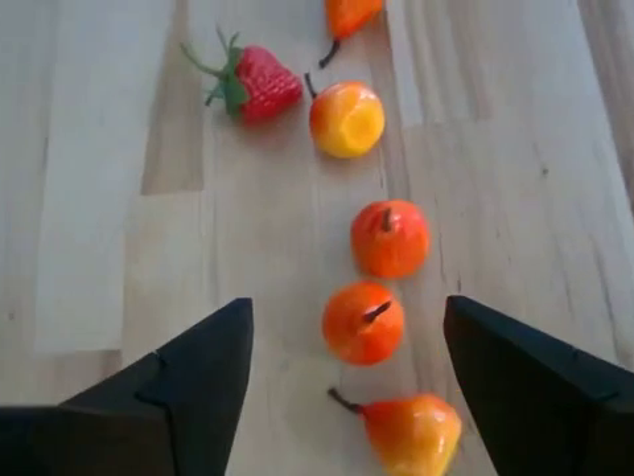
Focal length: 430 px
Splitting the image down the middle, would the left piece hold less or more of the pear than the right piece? Less
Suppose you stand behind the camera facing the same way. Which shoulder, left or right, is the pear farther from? Left
